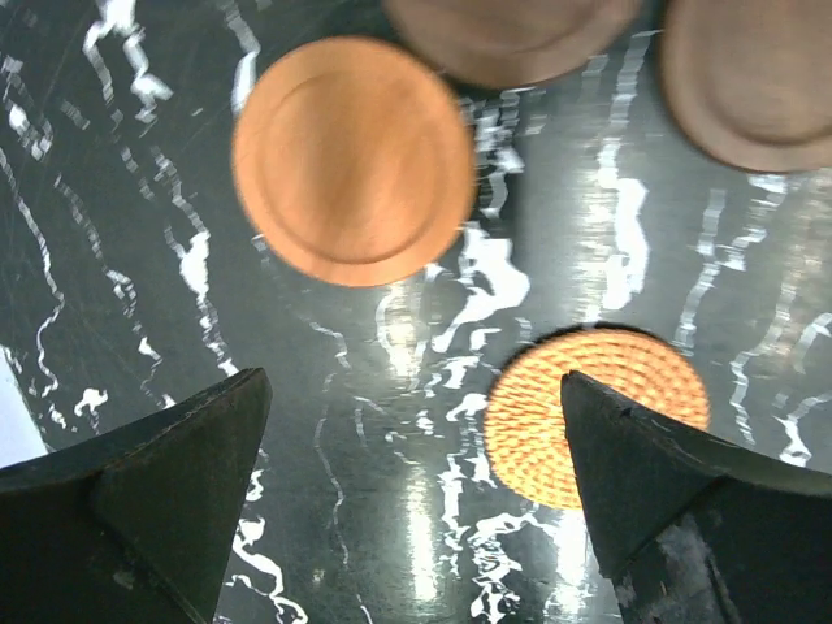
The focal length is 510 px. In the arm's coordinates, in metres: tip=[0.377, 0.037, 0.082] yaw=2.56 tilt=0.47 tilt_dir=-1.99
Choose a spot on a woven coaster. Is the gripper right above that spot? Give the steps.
Woven coaster: pixel (527, 445)
Going straight down, the gripper lands at: (426, 298)
Gap right in the image ≈ 0.049 m
Gap up in the image ≈ -0.069 m
Image right, in the arm's axes = (cos(yaw), sin(yaw)) = (cos(2.56), sin(2.56)) = (-0.836, 0.549)
Image up, in the arm's axes = (-sin(yaw), cos(yaw)) = (-0.549, -0.836)
Move = gap right · image right + gap up · image up = 0.049 · (-0.836, 0.549) + (-0.069) · (-0.549, -0.836) = (-0.003, 0.085) m
Target = tip + move = (0.377, 0.037) + (-0.003, 0.085) = (0.374, 0.122) m
Distance to move = √((-0.003)² + 0.085²) = 0.085 m
Lined up (within 0.02 m)? 0.085 ≥ 0.02, so no
